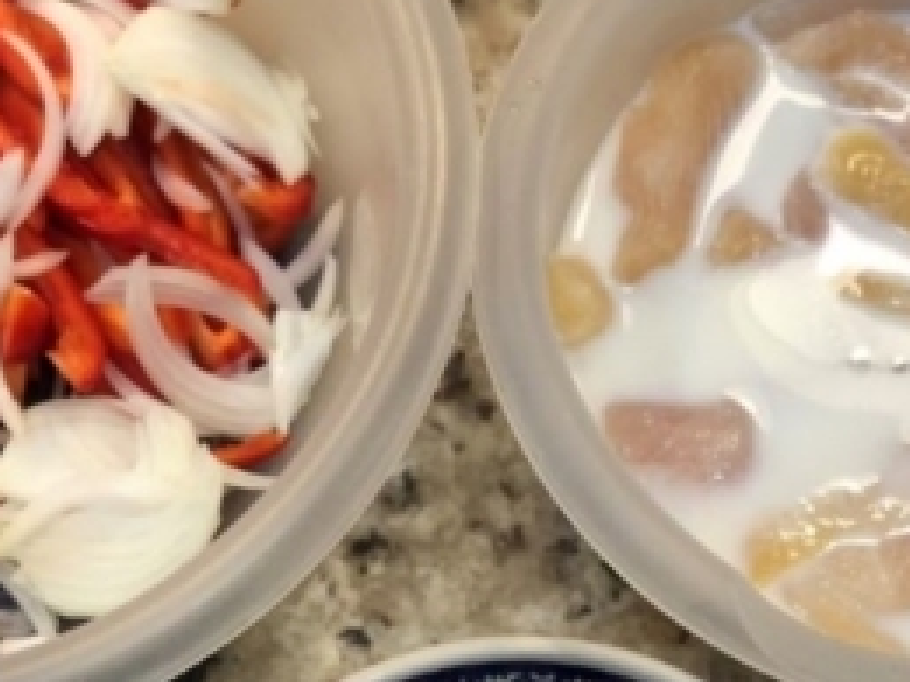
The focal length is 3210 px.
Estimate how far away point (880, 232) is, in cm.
82.4
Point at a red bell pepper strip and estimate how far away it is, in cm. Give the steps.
Pixel: (148, 232)
Opposite edges: (50, 187), (264, 295)
Size in the image = √((264 − 50)² + (295 − 187)²) = 240 px
Actual size ≈ 5.9 cm
Depth = focal length × actual size ÷ size in the image = 3210 × 5.9 ÷ 240 = 78.9 cm
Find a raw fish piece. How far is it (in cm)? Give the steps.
Pixel: (677, 148)
Opposite edges: (624, 281), (722, 36)
Size in the image = √((722 − 624)² + (281 − 36)²) = 264 px
Actual size ≈ 6.8 cm
Depth = focal length × actual size ÷ size in the image = 3210 × 6.8 ÷ 264 = 82.7 cm
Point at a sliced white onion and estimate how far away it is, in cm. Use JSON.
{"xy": [99, 505], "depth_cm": 77.4}
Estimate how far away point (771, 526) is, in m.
0.80
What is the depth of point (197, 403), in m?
0.79
